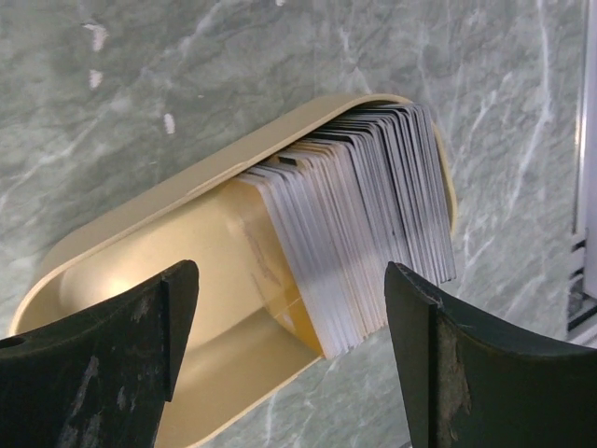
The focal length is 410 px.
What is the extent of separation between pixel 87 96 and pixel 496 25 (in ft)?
0.70

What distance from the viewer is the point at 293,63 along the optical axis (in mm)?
186

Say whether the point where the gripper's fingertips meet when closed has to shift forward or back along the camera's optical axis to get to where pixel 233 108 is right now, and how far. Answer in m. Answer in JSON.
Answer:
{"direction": "forward", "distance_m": 0.033}

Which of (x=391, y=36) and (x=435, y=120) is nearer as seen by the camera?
(x=391, y=36)

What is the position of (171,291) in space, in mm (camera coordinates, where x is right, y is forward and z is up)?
(-39, 124, -21)

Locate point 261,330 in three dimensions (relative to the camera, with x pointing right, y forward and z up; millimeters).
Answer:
(-20, 216, -57)

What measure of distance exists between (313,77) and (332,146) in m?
0.06

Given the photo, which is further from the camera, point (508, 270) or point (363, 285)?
point (508, 270)

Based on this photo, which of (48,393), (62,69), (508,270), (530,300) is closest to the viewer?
(48,393)

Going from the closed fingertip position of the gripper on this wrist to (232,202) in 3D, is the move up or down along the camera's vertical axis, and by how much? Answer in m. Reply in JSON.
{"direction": "up", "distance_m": 0.027}

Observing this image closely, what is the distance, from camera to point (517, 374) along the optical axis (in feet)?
0.18

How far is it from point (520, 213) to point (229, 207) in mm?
211

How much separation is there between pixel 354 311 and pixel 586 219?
28.7cm

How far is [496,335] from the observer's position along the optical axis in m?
0.08

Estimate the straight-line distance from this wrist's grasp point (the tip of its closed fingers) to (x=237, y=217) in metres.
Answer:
0.05

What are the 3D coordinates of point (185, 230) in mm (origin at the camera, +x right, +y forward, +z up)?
(-53, 189, -3)

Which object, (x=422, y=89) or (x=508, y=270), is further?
(x=508, y=270)

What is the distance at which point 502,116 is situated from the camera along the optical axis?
247mm

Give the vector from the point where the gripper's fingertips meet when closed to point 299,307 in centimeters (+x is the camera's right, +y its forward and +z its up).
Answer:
(0.4, 1.7, -1.6)

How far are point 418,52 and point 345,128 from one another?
8.8 cm

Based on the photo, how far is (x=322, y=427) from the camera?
10.59 inches

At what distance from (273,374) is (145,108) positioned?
0.431 feet

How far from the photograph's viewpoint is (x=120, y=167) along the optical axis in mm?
171

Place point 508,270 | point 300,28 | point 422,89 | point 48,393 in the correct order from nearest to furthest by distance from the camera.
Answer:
point 48,393, point 300,28, point 422,89, point 508,270

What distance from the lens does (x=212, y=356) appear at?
0.21 metres

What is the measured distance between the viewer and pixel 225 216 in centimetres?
19.3

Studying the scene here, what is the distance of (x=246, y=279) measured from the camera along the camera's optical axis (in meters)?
0.21
